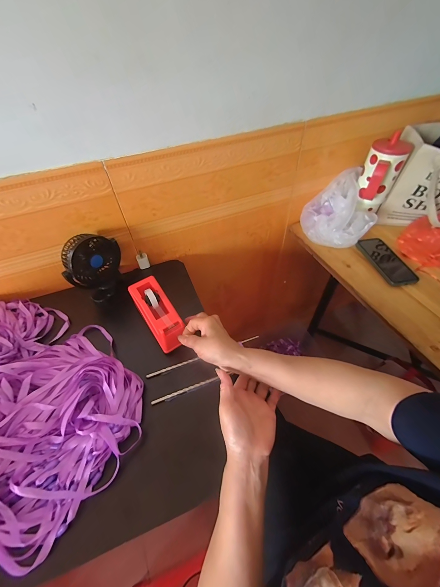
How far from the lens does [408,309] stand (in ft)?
1.786

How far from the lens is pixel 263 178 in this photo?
24.53 inches

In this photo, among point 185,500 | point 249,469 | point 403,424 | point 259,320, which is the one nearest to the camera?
point 403,424

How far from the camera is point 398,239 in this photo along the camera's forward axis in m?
0.680

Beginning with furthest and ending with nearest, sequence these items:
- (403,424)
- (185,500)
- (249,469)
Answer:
(185,500)
(249,469)
(403,424)

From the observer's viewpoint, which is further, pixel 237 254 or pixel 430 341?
pixel 237 254

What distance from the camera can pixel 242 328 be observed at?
1141 millimetres

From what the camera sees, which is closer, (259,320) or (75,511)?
(75,511)

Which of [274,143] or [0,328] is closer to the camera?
[0,328]

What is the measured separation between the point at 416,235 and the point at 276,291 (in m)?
0.501

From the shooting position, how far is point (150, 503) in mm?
359

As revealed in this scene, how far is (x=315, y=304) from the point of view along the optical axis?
1151 millimetres

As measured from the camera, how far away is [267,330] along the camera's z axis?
4.112ft

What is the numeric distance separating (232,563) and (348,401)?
0.242 m

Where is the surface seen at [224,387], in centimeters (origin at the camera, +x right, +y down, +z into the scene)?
(0.7, 14.0, 36.2)

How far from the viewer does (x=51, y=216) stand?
0.492 meters

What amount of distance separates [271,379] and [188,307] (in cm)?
39.0

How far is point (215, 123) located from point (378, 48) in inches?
15.58

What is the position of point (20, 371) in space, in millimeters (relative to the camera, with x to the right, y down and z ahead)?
(-323, 126, 394)

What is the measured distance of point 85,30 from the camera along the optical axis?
0.360m

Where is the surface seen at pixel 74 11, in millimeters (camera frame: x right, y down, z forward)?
(-205, -397, 343)

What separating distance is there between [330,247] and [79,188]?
24.33 inches

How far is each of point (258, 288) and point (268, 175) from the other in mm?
454
